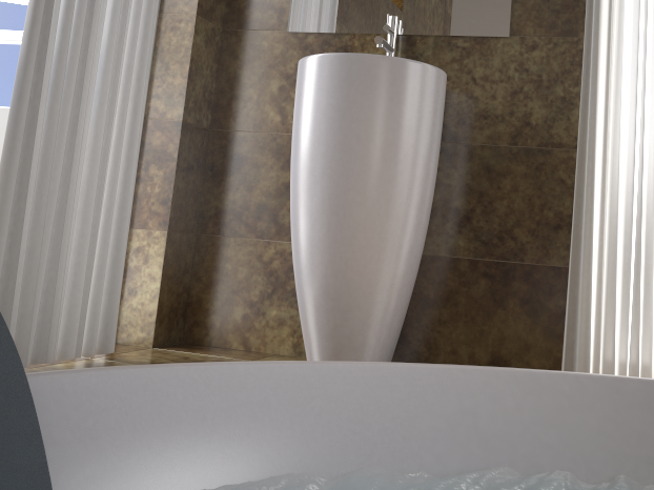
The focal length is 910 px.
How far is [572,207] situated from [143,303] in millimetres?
1370

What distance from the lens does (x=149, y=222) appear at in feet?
9.83

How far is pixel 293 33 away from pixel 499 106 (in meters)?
0.76

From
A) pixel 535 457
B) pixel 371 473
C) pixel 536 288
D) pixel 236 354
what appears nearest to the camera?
pixel 371 473

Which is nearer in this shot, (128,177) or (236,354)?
(128,177)

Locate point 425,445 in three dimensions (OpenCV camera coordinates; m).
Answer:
(0.13, 0.26, 1.29)

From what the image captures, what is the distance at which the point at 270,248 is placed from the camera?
3.08m

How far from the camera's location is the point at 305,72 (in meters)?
2.64

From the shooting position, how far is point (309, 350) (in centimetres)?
270

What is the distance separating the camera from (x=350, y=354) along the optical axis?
263 centimetres

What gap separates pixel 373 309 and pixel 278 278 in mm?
545

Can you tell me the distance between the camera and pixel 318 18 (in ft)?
9.97

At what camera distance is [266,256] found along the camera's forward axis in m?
3.08

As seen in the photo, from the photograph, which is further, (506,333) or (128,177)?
(506,333)

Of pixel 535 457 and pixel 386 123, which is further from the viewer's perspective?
pixel 386 123

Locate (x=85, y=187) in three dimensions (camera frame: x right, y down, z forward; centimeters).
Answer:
(-63, -15, 244)

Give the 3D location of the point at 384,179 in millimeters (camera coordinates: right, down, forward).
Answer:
(159, -182, 2544)

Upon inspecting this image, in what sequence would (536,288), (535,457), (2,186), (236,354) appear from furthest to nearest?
(236,354)
(536,288)
(2,186)
(535,457)

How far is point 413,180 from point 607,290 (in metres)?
0.66

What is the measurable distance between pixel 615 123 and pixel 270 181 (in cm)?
114

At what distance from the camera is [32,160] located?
7.17ft

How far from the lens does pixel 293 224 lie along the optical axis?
2687mm

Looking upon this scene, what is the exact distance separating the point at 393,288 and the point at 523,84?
780 millimetres
